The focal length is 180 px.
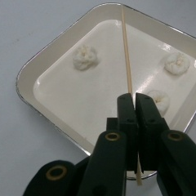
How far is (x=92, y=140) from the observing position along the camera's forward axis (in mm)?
151

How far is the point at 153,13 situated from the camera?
21.9cm

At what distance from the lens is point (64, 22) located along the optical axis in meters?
0.223

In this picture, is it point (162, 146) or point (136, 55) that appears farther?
point (136, 55)

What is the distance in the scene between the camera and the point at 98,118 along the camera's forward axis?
0.160 m

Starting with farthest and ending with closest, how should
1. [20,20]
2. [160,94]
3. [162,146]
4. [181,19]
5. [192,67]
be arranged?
1. [20,20]
2. [181,19]
3. [192,67]
4. [160,94]
5. [162,146]

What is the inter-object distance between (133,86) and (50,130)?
0.086 meters

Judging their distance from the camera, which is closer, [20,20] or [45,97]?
[45,97]

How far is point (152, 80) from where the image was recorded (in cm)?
17.1

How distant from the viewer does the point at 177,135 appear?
0.222ft

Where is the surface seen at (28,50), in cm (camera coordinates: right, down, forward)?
(-7.7, -5.4, 20.7)

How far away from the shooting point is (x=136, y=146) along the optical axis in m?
0.076

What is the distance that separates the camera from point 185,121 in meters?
0.146

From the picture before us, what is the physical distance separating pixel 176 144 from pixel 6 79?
181 mm

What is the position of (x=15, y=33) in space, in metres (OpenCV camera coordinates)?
(-0.098, -0.078, 0.222)

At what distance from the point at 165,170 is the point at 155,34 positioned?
165 millimetres

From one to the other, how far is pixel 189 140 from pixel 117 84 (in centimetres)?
11.4

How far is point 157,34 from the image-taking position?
0.628ft

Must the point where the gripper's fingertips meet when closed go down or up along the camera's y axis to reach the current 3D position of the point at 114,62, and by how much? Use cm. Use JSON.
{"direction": "up", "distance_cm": 4.5}

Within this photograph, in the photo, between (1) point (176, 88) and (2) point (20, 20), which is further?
(2) point (20, 20)

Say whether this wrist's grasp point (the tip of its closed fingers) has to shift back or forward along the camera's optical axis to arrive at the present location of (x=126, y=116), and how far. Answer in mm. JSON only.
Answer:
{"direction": "back", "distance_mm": 32}

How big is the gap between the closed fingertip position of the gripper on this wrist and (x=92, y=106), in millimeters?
60

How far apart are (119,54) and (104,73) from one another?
30 millimetres

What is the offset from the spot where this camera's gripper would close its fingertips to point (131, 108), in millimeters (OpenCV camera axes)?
(-4, -3, -26)

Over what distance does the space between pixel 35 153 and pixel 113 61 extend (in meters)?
0.114

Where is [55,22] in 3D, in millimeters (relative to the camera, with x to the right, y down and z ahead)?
(-52, -93, 224)

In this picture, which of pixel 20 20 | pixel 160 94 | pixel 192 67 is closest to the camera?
pixel 160 94
